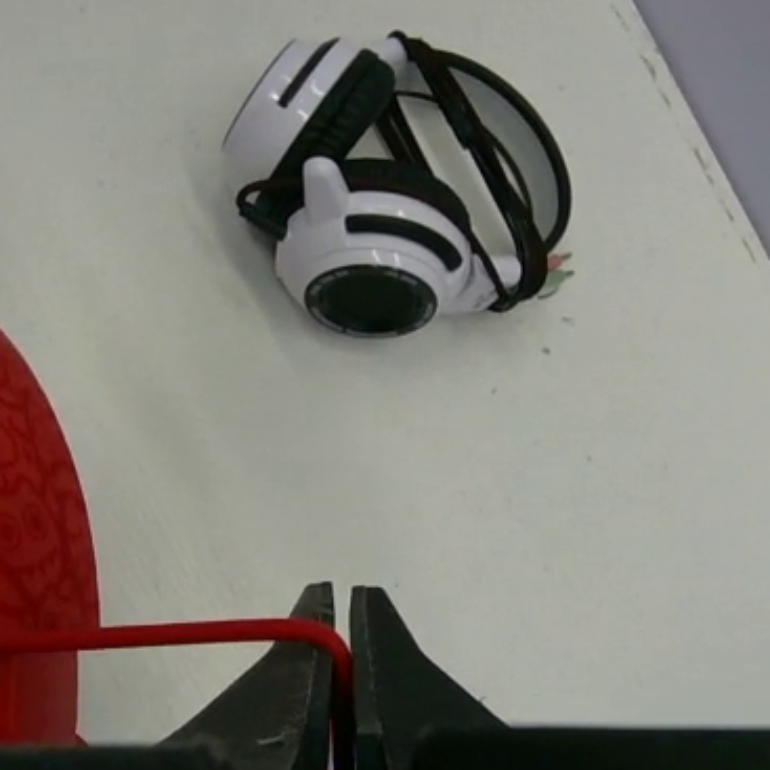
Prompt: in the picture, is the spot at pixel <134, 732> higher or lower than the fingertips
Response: Lower.

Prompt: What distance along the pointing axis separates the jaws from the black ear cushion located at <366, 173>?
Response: 267 mm.

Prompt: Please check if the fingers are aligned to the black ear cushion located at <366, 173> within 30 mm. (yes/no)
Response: No.

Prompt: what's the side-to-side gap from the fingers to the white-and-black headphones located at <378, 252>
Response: Right: 17 mm.

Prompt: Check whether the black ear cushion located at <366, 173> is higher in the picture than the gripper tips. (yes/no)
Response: Yes.

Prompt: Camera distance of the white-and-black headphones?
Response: 377 mm.

